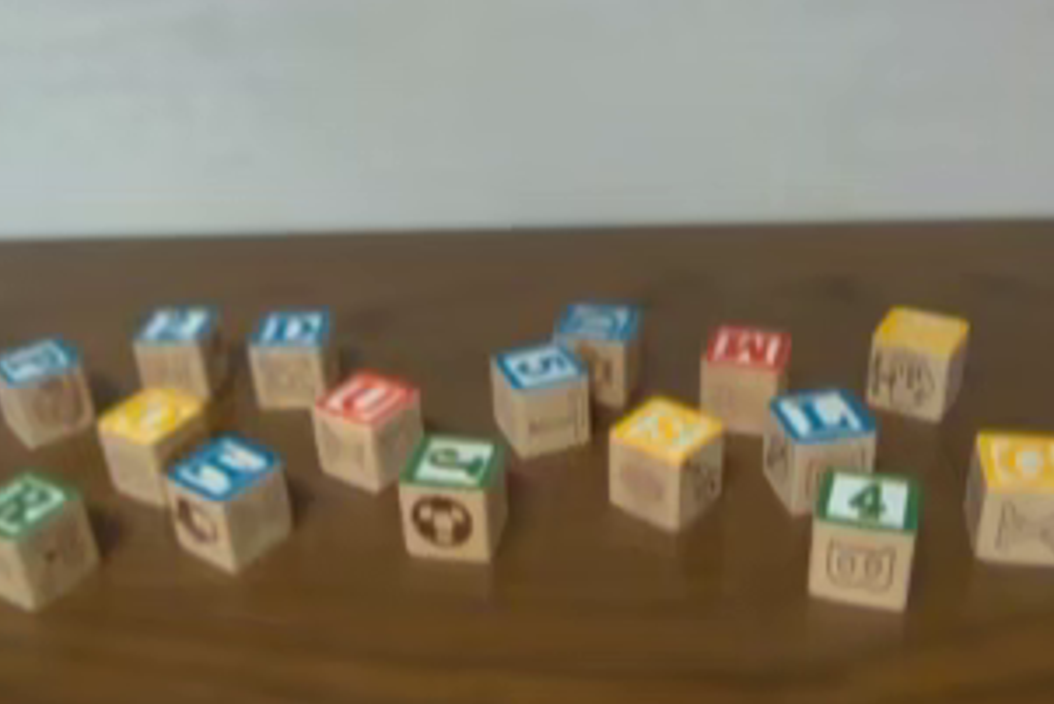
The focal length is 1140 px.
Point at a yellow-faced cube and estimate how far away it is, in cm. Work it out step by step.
Position in the image: (1020, 502)
Endpoints: (1021, 560), (1030, 434)
Size in the image = sqrt((1030 - 1021)^2 + (560 - 434)^2) = 126 px
Physical size: about 4.1 cm
Distance from the camera = focal length * physical size / size in the image = 1140 * 4.1 / 126 = 37.1 cm
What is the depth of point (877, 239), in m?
0.591
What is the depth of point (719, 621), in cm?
35.4
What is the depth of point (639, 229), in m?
0.623
